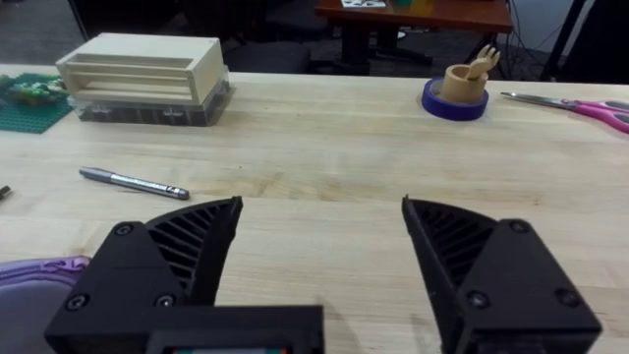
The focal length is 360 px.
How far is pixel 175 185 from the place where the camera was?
0.422 meters

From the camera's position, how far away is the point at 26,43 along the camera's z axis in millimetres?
2871

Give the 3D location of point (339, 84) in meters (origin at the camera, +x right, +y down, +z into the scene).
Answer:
(0.035, -0.151, 0.617)

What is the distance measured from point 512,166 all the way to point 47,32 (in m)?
3.812

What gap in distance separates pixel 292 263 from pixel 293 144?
19.0 centimetres

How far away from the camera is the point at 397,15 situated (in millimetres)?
1325

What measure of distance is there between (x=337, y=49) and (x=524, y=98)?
2485 mm

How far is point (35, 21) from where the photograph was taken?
3.221 meters

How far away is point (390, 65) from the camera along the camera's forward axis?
274.4 centimetres

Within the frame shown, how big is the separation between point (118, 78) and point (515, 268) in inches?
20.56

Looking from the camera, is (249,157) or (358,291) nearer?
(358,291)

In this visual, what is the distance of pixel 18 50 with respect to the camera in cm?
278.7

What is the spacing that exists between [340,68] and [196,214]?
1.436 metres

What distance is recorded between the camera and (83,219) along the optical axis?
379 mm

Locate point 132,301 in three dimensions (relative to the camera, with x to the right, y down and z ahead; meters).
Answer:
(-0.056, 0.039, 0.108)

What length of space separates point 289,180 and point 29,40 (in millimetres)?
3565

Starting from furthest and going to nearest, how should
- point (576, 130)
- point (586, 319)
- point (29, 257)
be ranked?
1. point (576, 130)
2. point (29, 257)
3. point (586, 319)

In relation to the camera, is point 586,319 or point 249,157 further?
point 249,157

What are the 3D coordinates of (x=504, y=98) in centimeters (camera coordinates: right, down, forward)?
(29.8, -11.7, 57.6)

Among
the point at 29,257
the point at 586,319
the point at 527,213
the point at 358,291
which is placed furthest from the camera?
the point at 527,213

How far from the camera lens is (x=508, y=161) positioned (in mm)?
455

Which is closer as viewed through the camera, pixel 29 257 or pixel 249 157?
pixel 29 257

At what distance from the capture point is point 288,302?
310 millimetres
